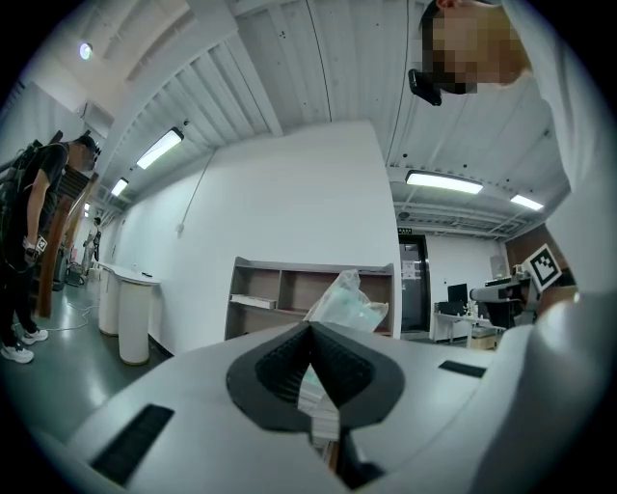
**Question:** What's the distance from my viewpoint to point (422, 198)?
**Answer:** around 231.8 cm

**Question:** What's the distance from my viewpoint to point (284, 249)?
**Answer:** around 96.4 cm

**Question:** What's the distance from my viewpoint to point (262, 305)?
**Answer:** around 69.2 cm

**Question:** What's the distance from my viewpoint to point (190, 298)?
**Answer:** around 101.2 cm

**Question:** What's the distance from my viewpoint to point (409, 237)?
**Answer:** around 340.4 cm

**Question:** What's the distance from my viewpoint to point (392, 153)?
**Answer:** around 162.6 cm

